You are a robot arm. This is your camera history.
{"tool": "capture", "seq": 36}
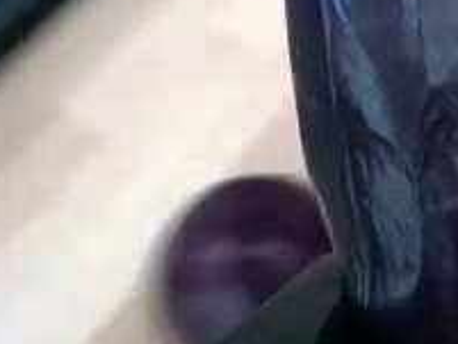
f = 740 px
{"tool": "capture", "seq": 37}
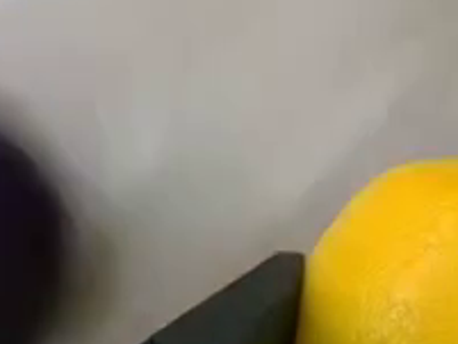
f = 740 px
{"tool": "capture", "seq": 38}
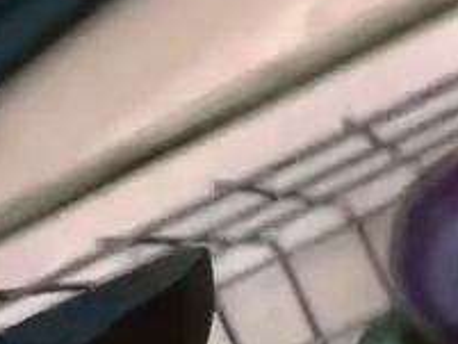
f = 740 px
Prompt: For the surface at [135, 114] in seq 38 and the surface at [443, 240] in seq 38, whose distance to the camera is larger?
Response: The surface at [135, 114] in seq 38

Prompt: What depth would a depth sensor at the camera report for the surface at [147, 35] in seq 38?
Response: ~23.8 centimetres

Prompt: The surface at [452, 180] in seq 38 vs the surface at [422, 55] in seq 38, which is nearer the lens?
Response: The surface at [452, 180] in seq 38

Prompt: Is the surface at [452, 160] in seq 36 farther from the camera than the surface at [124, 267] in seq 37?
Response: No

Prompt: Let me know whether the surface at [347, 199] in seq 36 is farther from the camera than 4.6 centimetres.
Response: Yes

